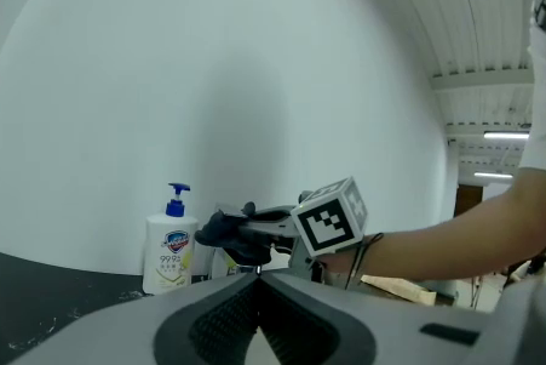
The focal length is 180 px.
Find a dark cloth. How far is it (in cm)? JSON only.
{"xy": [226, 231], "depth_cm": 29.7}
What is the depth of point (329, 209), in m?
0.191
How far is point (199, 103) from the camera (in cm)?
36.4
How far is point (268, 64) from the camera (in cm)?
43.8
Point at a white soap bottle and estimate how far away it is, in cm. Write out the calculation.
Position in the image: (170, 252)
Opposite edges: (146, 236), (194, 240)
Span in the image = √((194 − 146)² + (240 − 236)²) = 48 px
Physical span ≈ 7.7 cm
Distance = focal length × physical span ÷ span in the image = 180 × 7.7 ÷ 48 = 28.9 cm
